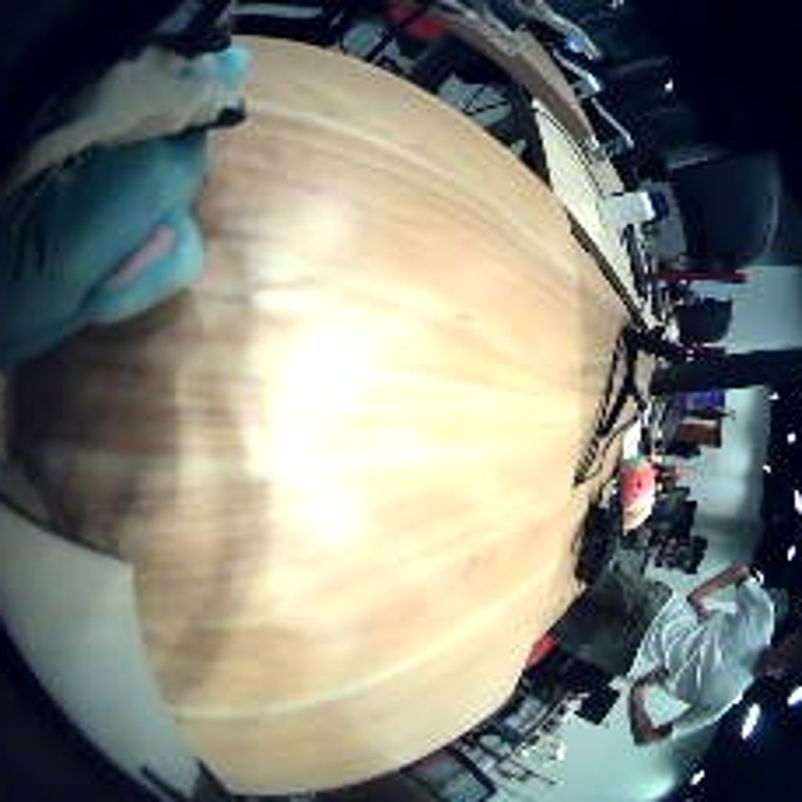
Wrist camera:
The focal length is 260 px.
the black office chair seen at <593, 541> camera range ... 39.7 cm
